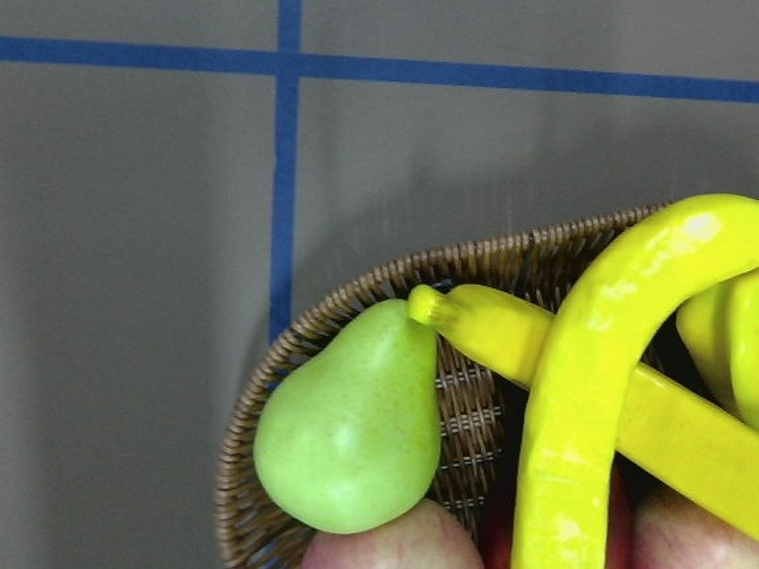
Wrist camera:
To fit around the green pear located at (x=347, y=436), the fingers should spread 7.2cm.
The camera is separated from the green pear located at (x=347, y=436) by 20.5cm.
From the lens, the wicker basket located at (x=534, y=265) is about 23.6cm away.
